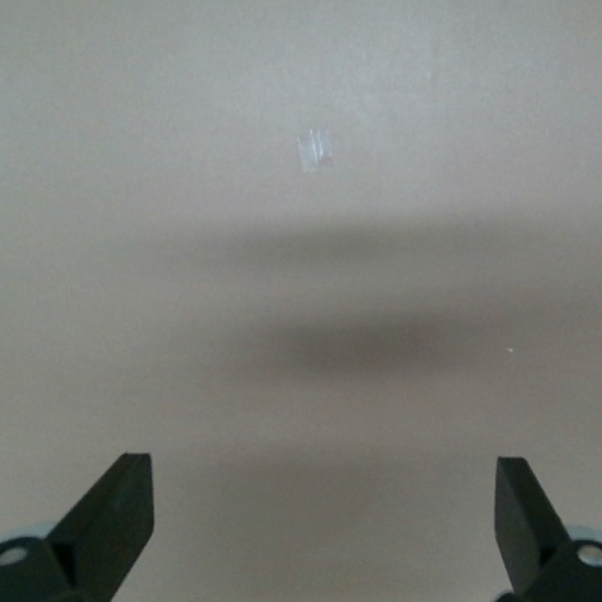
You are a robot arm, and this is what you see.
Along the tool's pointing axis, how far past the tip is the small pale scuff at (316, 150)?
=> Roughly 11.1 in
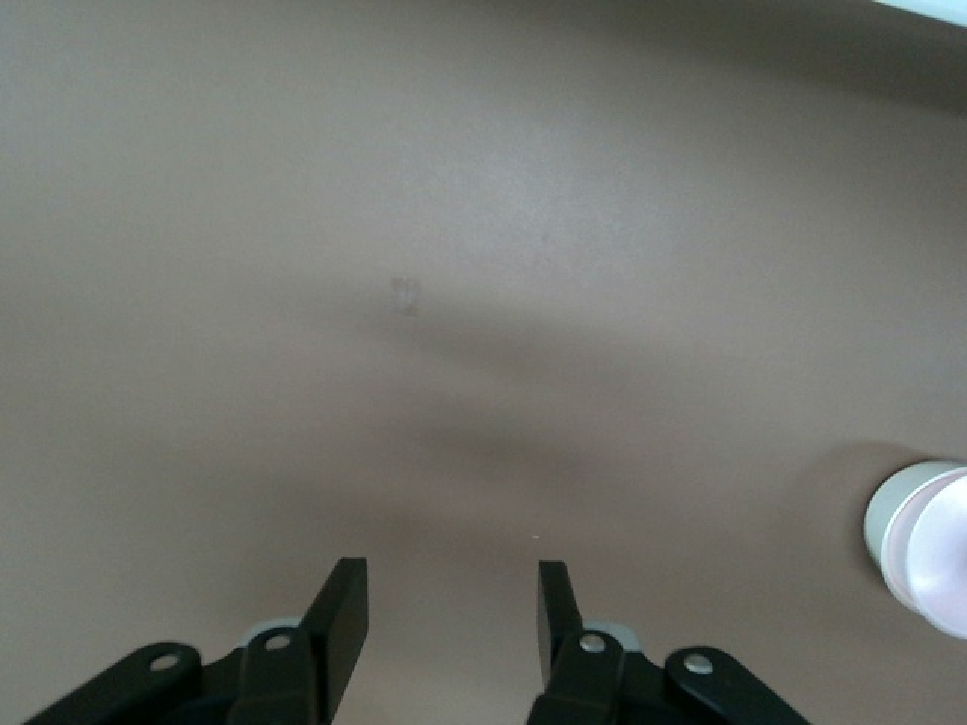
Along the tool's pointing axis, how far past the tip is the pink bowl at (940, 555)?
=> Roughly 10.0 in
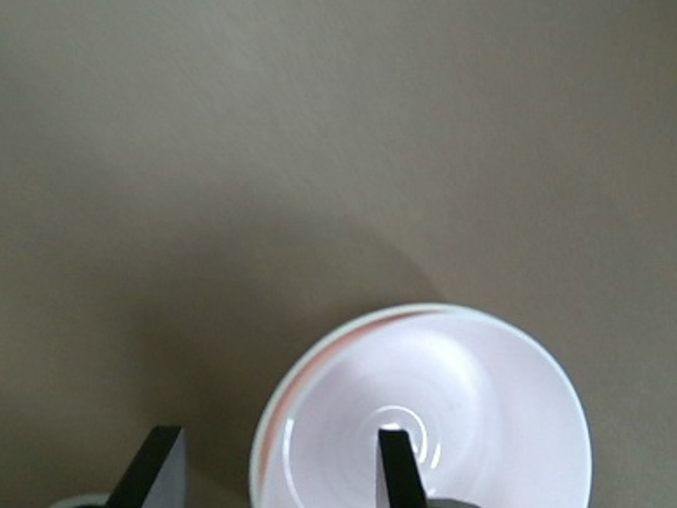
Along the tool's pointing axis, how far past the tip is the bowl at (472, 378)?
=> Roughly 3.3 in
